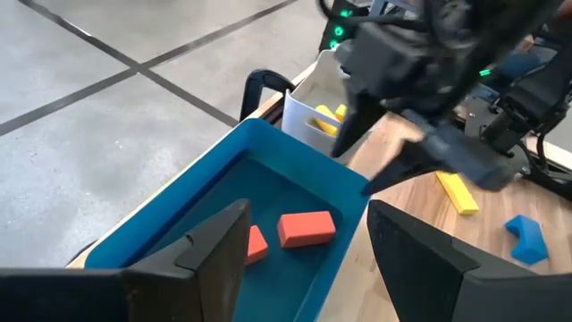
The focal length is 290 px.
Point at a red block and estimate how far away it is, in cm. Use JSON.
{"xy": [307, 228], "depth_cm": 33.2}
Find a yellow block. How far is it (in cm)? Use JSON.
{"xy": [466, 205], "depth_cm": 43.8}
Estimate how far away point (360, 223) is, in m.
0.390
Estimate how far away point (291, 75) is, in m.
2.164
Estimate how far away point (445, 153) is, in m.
0.257
